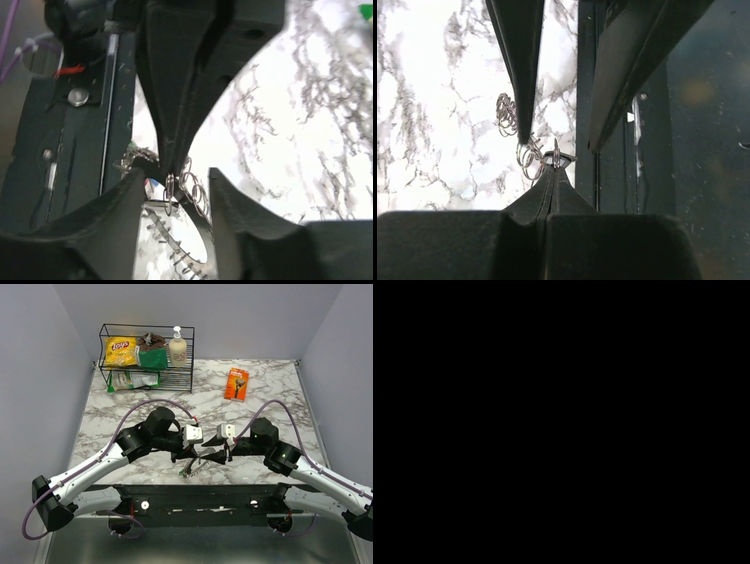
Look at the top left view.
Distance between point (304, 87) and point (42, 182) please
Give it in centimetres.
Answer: Roughly 45 centimetres in a straight line.
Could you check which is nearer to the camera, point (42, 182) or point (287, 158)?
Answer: Point (42, 182) is nearer the lens.
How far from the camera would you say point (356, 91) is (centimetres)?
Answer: That's 52 centimetres.
